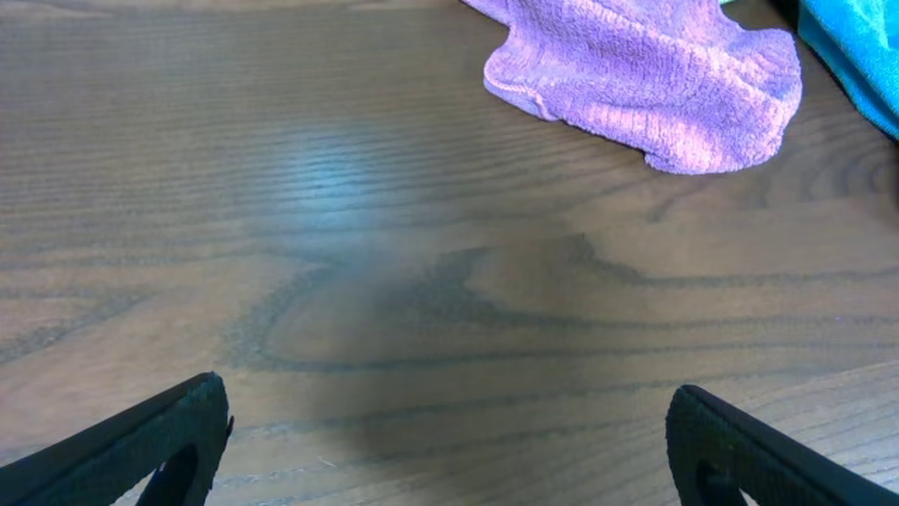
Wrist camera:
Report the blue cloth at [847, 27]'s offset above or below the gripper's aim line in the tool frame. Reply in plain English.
In the end effector frame, the vertical misalignment between the approach axis and the blue cloth at [847, 27] is 8.2 cm up.
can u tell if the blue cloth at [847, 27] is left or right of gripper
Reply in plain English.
Relative to my fingers, the blue cloth at [847, 27] is on my right.
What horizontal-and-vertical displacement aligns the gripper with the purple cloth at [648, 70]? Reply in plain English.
The in-plane displacement between the gripper axis and the purple cloth at [648, 70] amounts to 10.9 cm right and 5.8 cm up.
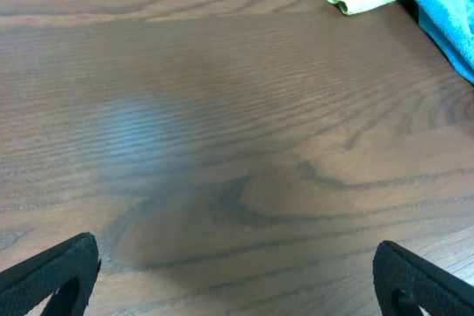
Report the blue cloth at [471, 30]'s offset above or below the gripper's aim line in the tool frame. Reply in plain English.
In the end effector frame, the vertical misalignment between the approach axis and the blue cloth is 6.9 cm up.
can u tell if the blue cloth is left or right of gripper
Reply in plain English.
Relative to my fingers, the blue cloth is on my right.
